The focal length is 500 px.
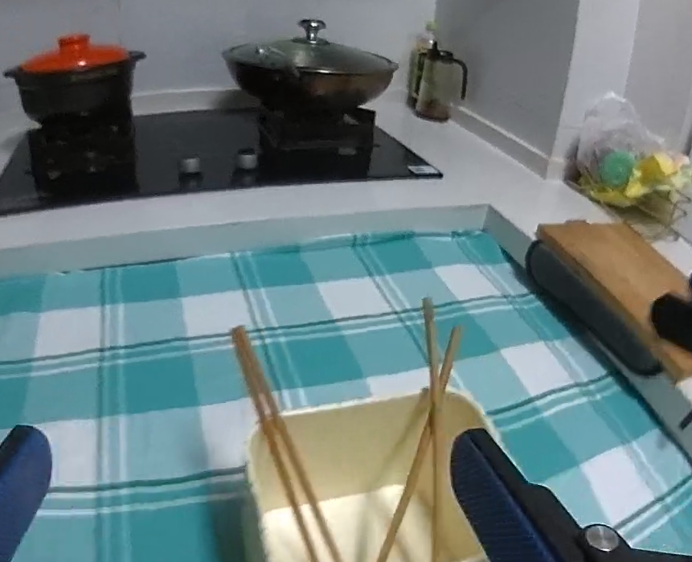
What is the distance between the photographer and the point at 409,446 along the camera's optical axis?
36.2 centimetres

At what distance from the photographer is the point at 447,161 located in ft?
3.020

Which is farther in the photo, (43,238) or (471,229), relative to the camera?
(471,229)

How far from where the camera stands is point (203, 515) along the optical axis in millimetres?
351

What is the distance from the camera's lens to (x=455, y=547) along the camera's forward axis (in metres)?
0.331

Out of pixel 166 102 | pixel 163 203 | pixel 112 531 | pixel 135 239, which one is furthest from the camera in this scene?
pixel 166 102

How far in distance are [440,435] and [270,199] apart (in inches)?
18.00

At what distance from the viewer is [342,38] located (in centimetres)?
111.0

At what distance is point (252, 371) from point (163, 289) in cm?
33.0

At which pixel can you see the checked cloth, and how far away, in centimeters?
(108,371), 45.5 centimeters

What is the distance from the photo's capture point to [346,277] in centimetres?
64.7

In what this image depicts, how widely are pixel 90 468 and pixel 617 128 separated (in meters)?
0.979

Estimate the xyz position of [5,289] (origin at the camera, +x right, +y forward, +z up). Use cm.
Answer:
(-42.9, 52.4, -0.8)

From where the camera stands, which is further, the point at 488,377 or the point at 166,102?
the point at 166,102

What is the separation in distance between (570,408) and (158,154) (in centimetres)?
72.4

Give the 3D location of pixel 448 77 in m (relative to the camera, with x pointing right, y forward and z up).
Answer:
(0.262, 1.108, 0.481)

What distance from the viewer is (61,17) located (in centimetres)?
82.6

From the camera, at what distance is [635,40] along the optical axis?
32.14 inches
